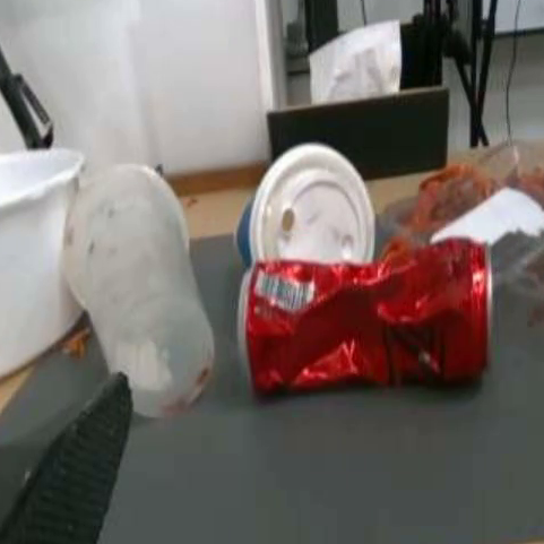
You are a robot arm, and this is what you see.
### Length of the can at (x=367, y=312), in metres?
It measures roughly 0.124 metres.

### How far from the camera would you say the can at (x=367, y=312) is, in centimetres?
Around 29.7 centimetres.

